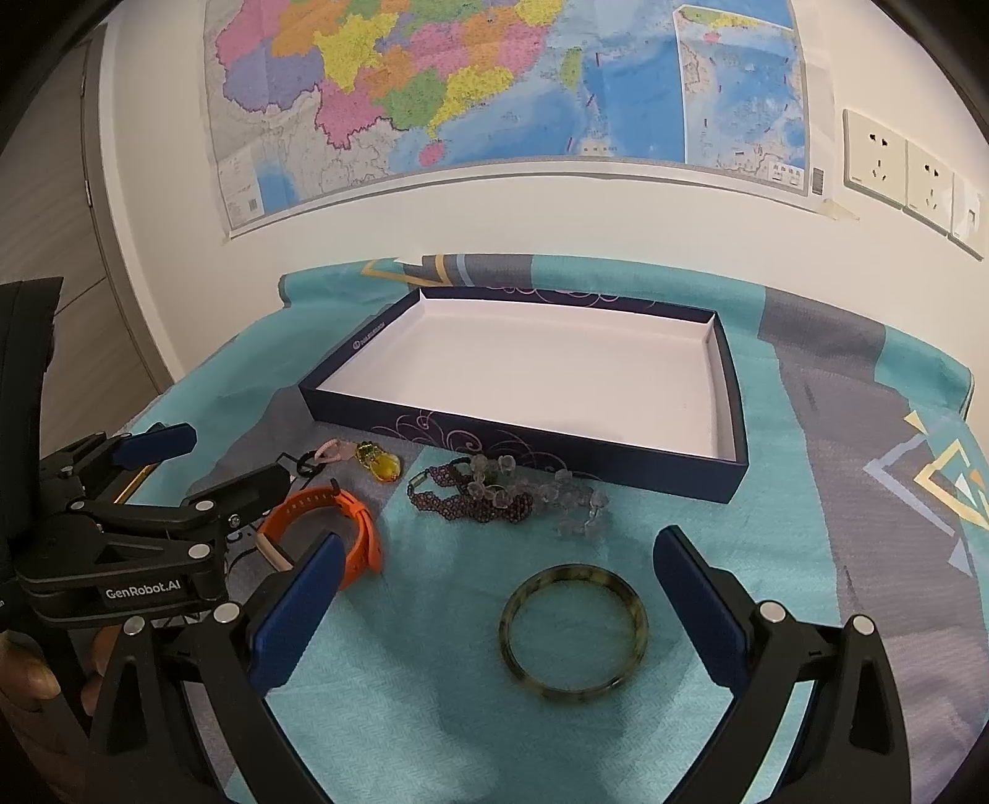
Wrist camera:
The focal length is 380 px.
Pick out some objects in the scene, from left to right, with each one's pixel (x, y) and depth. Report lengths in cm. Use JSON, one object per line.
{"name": "orange wristband", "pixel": [366, 552], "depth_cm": 17.0}
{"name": "yellow amber pendant", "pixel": [386, 467], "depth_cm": 21.7}
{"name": "dark beaded bracelet", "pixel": [463, 504], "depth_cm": 19.9}
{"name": "shallow rectangular box", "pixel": [643, 394], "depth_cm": 25.4}

